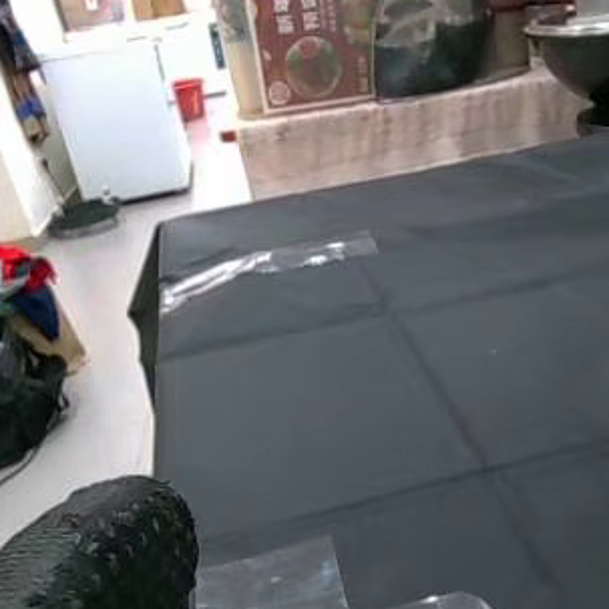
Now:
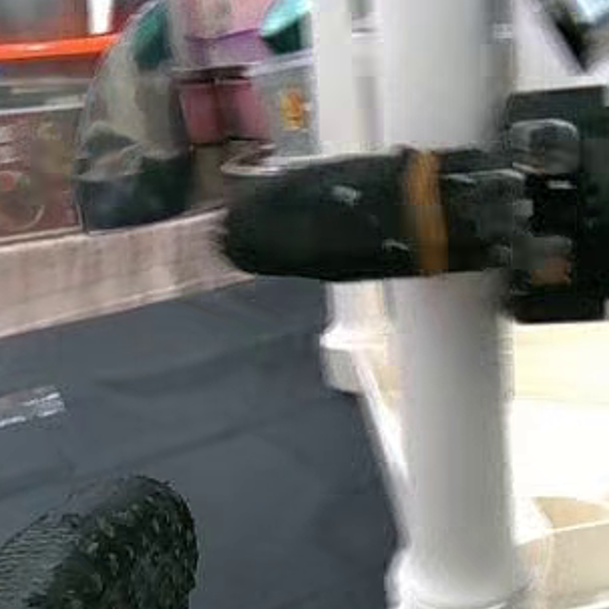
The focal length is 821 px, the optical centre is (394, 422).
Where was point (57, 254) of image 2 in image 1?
[349, 122]
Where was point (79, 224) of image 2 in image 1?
[371, 92]
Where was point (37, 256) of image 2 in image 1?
[330, 123]
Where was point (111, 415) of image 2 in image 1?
[420, 260]
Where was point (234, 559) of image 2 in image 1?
[554, 393]
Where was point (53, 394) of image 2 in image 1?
[367, 238]
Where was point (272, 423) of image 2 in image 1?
[584, 275]
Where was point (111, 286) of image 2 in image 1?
[398, 156]
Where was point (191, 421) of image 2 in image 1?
[500, 269]
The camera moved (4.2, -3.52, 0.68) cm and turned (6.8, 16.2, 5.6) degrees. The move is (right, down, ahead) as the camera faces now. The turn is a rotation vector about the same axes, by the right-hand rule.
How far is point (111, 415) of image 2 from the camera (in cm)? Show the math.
Same point in image 1: (420, 260)
Lens distortion: small
Without the rotation = (420, 260) rotated by (-6.8, -16.2, -5.6) degrees = (173, 366)
Parallax in x = 173 - 111 = 62 px
Pixels from centre = 173 - 394 = -221 px
Depth = (focal length * move right - pixels from centre * move ahead) / parallax = (821 * 4.2 - (-221) * 0.68) / 62 = (3448.2 - (-150.28)) / 62 = 3598.48 / 62 = 58.0 cm
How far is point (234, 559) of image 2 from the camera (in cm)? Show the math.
Same point in image 1: (554, 393)
Lens distortion: small
Without the rotation = (554, 393) rotated by (-6.8, -16.2, -5.6) degrees = (321, 487)
Parallax in x = 321 - 234 = 87 px
Pixels from centre = 321 - 394 = -73 px
Depth = (focal length * move right - pixels from centre * move ahead) / parallax = (821 * 4.2 - (-73) * 0.68) / 87 = (3448.2 - (-49.64)) / 87 = 3497.84 / 87 = 40.2 cm
